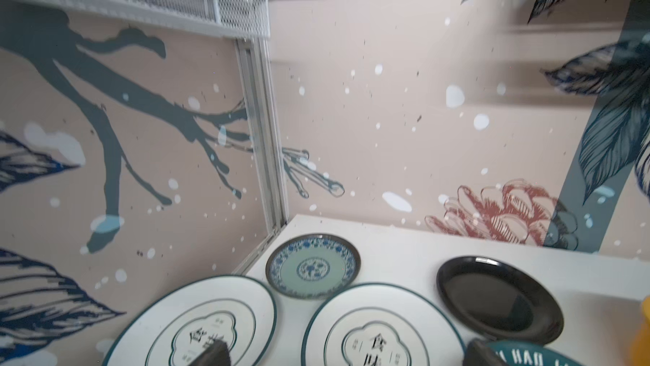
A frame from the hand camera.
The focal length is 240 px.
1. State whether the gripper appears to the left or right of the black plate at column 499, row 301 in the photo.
Left.
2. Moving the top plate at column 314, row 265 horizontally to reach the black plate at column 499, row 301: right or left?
Right.
